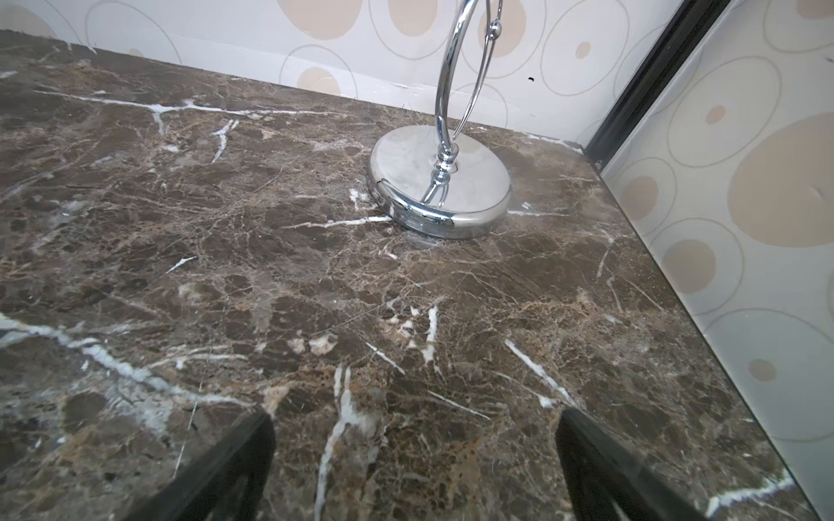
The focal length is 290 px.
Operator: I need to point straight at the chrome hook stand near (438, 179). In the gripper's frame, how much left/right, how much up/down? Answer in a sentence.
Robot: You'd move 1.9 cm right and 2.8 cm up.
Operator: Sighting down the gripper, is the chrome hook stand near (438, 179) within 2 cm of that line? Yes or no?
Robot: No.
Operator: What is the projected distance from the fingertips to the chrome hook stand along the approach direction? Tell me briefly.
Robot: Roughly 21.0 cm.
